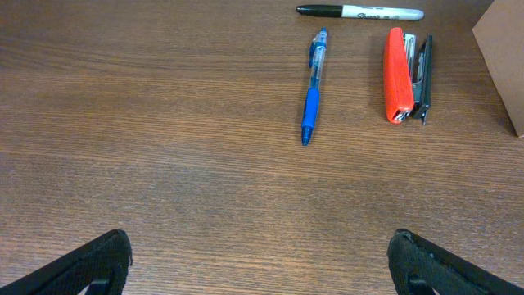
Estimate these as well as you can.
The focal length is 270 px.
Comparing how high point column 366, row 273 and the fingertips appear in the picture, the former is lower.
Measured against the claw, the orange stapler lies right.
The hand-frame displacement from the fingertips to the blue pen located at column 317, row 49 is 55 mm right, 44 mm up and 213 mm forward.
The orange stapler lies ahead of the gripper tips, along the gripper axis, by 155 mm.
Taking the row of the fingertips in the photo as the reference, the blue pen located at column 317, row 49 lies above it.
